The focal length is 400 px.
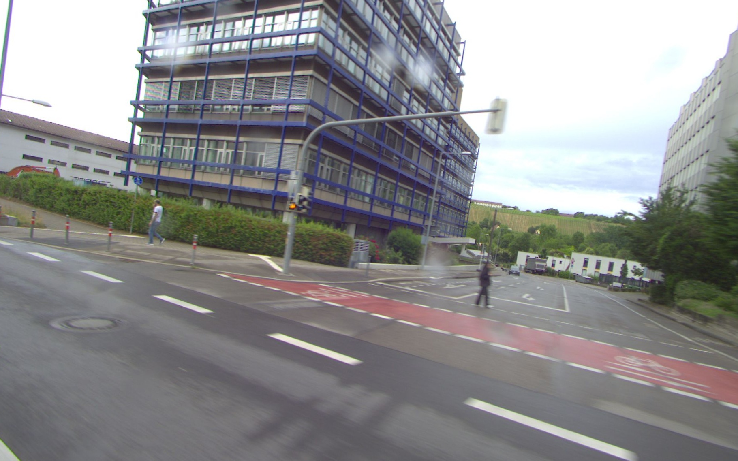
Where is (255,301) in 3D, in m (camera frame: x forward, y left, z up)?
(8.38, 2.38, -1.44)

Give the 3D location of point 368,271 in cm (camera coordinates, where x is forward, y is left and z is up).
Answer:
(1727, 4, -169)

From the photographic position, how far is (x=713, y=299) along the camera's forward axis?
75.6 feet

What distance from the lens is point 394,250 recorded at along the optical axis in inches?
1193

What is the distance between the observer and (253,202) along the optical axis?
24858 mm

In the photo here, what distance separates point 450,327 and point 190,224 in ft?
50.1

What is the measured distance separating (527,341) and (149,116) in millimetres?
31406

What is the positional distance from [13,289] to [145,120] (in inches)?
1031

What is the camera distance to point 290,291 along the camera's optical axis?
10.8m

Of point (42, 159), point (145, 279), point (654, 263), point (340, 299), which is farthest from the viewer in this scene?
point (42, 159)

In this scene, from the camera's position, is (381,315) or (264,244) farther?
(264,244)

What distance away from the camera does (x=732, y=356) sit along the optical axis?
10788 mm

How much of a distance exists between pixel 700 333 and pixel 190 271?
20.2m

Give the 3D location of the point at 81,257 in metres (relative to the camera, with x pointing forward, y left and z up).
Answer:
(11.10, 7.92, -0.71)

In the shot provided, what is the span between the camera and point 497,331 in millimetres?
9032

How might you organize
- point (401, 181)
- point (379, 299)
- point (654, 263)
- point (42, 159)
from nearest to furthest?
point (379, 299) → point (654, 263) → point (401, 181) → point (42, 159)

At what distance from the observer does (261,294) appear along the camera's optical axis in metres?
9.45

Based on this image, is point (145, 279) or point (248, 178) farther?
point (248, 178)

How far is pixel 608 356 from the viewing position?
796cm

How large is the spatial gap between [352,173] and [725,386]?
84.0ft

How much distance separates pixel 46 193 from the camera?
89.5 ft

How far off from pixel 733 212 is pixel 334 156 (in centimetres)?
1947
